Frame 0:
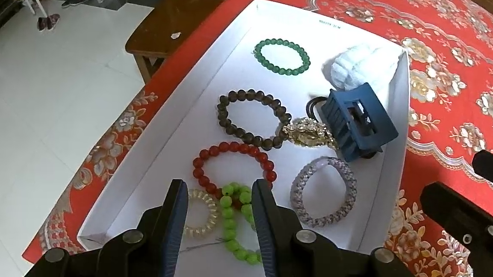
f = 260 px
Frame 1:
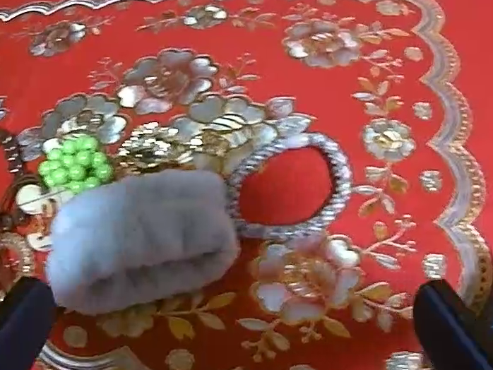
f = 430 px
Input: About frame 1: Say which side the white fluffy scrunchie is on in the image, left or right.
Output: left
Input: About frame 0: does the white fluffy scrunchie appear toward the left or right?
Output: right
